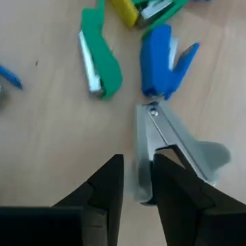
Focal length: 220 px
remaining end effector advance to the grey metal staple remover at (173, 145): 10mm
the grey metal staple remover at (173, 145) horizontal side vs hand: Right
